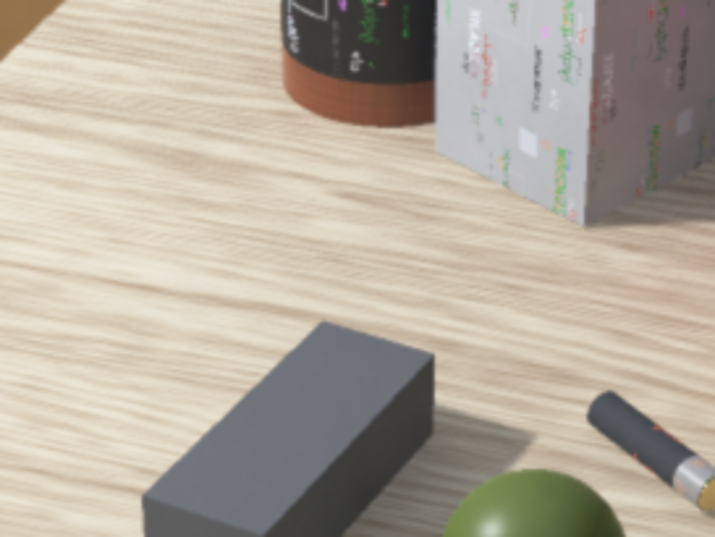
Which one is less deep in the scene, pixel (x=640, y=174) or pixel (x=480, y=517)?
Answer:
Pixel (x=480, y=517)
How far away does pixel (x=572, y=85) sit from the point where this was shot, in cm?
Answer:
71.5 cm
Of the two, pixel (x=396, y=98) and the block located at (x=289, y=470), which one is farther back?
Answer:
Pixel (x=396, y=98)
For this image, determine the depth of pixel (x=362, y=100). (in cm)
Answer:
78.2 cm
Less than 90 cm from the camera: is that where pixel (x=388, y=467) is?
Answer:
Yes
